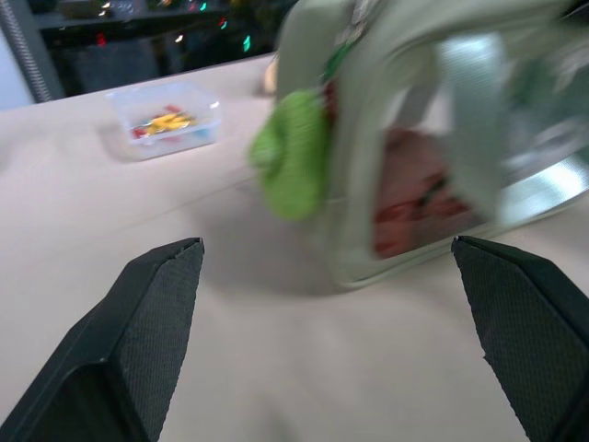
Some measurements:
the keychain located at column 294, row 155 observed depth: 18.9 cm
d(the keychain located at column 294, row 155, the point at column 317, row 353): 10.5 cm
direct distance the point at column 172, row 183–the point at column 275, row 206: 18.2 cm
